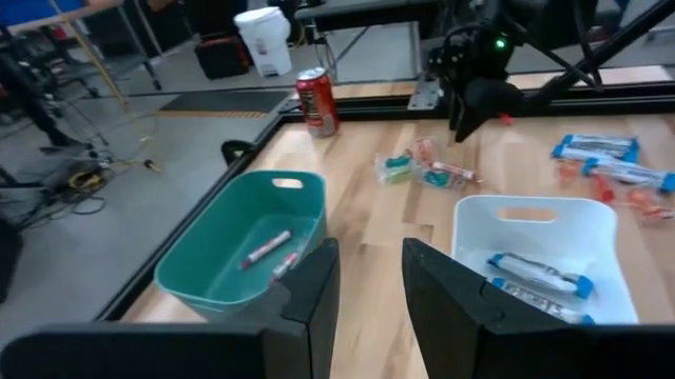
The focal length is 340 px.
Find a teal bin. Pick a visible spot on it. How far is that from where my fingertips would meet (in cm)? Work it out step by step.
Where the fingertips would meet: at (372, 252), depth ≈ 11.0 cm
Teal bin: at (261, 206), depth ≈ 50.8 cm
Ahead = object depth − fingertip depth = 50.8 − 11.0 = 39.8 cm
Right of the fingertips ≈ -12.8 cm
Down from the fingertips ≈ 0.2 cm
Straight-line distance = √(ahead² + right² + down²) = √(39.8² + (-12.8)² + 0.2²) = 41.8 cm
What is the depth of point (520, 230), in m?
0.360
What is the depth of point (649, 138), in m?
0.492
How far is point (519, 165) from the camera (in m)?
0.505
